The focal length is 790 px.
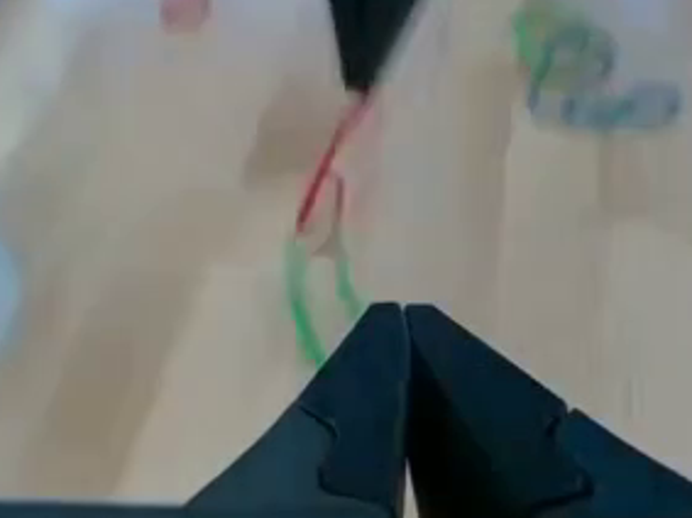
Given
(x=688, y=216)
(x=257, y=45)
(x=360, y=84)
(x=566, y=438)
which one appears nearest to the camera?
(x=566, y=438)

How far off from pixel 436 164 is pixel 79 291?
0.196m

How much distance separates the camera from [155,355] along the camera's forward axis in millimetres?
361

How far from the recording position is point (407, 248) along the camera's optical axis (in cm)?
39.2

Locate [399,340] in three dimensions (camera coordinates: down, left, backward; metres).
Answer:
(0.009, -0.006, -0.092)

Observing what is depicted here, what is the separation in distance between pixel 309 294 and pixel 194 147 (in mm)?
124

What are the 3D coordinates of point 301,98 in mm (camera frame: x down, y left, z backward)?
(-95, 27, -465)

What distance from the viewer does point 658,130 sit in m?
0.433

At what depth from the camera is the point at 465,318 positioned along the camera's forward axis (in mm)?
365

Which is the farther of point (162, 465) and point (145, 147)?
point (145, 147)

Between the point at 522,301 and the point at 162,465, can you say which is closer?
the point at 162,465

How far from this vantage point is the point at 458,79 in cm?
46.7

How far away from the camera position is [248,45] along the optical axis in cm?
50.0

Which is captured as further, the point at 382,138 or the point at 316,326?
the point at 382,138

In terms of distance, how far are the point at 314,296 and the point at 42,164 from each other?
18.6cm

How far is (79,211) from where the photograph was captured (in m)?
0.419

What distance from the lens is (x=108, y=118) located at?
46.5cm

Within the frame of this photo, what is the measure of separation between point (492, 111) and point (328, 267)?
14.1cm

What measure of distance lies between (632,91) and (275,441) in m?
0.434

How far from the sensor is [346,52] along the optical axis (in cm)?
27.0

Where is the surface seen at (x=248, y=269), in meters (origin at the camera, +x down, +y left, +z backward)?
(0.005, 0.049, -0.388)

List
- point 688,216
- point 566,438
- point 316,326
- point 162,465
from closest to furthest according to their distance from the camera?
point 566,438 → point 162,465 → point 316,326 → point 688,216

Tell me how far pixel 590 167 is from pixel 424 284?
11.7 centimetres
